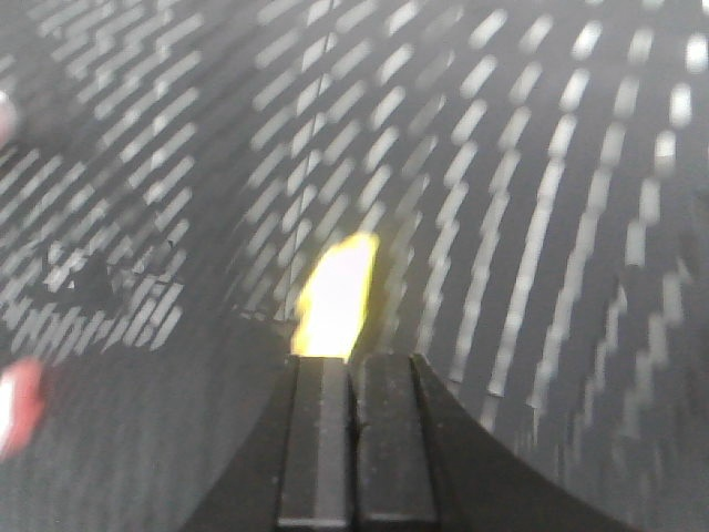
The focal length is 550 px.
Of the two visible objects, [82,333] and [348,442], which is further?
[82,333]

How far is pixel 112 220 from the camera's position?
304 millimetres

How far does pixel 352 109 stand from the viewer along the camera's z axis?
241 millimetres

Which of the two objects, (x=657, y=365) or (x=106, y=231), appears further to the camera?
(x=106, y=231)

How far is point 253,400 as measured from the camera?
0.288m

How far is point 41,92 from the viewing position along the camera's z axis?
308mm

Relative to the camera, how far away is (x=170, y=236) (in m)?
0.291

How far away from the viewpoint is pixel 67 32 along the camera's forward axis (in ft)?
0.971

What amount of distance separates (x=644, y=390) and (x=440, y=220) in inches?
4.02

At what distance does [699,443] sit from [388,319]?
129 mm

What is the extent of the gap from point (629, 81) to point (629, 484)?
157 millimetres

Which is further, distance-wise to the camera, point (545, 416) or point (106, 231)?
point (106, 231)

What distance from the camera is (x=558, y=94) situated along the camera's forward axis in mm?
210

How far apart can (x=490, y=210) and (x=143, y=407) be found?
8.94 inches

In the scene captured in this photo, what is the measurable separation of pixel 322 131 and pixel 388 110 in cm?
3.2

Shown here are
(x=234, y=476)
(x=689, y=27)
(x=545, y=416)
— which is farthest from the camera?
(x=545, y=416)

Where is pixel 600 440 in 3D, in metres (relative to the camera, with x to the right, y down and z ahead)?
(0.099, 0.077, 0.221)

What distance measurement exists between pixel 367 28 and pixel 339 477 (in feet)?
0.661

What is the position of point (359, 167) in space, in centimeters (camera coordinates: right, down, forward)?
(0.3, -3.6, 24.4)

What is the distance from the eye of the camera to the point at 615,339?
0.700ft

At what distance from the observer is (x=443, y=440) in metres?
0.080

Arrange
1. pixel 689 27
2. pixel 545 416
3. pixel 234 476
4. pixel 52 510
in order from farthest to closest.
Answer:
pixel 52 510, pixel 545 416, pixel 689 27, pixel 234 476

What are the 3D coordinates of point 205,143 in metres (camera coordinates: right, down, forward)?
(-0.073, -0.052, 0.273)
